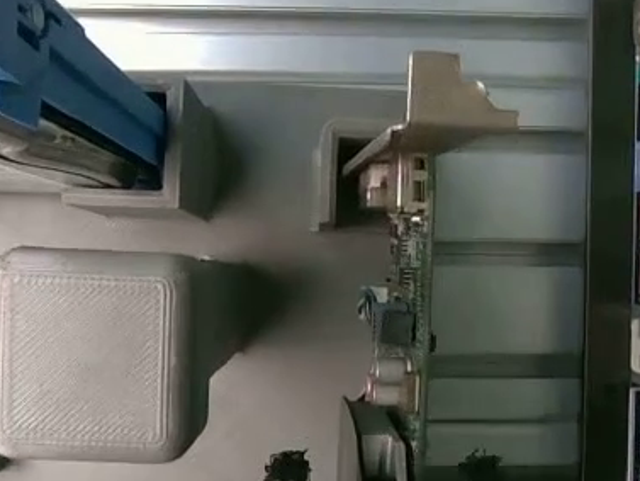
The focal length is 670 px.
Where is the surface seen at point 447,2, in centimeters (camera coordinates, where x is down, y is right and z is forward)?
(-8.3, 4.5, 23.7)

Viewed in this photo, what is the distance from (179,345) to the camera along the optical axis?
0.090 metres

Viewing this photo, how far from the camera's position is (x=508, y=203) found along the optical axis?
0.769ft

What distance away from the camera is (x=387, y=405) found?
16.4cm

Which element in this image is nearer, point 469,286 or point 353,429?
point 353,429

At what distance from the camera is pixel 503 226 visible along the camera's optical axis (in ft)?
0.768

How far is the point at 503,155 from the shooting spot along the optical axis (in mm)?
235

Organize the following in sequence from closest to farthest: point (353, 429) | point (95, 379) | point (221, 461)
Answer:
point (95, 379)
point (353, 429)
point (221, 461)

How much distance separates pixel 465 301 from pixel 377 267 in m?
0.034

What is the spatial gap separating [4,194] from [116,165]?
3.16 inches

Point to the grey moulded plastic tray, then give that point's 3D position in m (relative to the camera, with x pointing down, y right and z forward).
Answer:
[265, 174], at (-0.022, -0.018, 0.233)

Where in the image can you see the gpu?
(406, 311)

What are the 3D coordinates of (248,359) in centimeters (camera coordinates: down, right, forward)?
(4.1, -2.4, 23.0)

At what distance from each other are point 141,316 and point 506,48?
0.619 feet

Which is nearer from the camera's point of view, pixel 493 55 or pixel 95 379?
pixel 95 379

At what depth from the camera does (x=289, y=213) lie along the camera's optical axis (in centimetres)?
23.2

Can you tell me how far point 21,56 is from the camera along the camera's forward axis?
0.340ft

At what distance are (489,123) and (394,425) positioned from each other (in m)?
0.083

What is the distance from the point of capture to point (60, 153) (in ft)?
0.497
